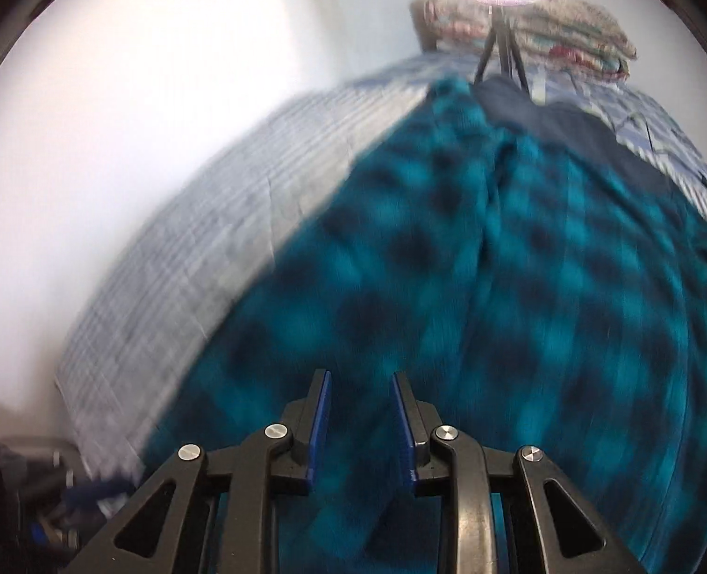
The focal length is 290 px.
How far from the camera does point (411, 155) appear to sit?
0.308 meters

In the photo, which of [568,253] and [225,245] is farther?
[225,245]

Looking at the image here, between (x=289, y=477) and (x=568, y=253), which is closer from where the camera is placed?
(x=289, y=477)

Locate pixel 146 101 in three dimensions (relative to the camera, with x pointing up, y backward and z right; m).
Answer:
(0.344, -0.341, -0.375)

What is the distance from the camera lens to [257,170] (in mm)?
400

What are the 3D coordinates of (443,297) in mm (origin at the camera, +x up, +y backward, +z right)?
(-7, -198, 64)

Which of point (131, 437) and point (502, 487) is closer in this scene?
point (502, 487)

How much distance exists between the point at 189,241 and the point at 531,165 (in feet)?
1.432

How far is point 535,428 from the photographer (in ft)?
0.443

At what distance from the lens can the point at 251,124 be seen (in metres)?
0.501

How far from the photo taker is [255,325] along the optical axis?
8.81 inches

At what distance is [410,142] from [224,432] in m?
0.364

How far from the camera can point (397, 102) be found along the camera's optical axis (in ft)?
1.480

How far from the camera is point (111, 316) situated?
305mm

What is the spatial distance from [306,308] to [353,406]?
0.085 metres

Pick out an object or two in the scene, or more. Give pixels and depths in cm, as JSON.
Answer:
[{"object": "striped bed", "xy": [189, 266], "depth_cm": 30.9}, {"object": "teal plaid garment", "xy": [494, 304], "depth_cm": 18.9}]

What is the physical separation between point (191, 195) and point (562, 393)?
55.1 centimetres

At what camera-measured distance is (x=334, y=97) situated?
532mm
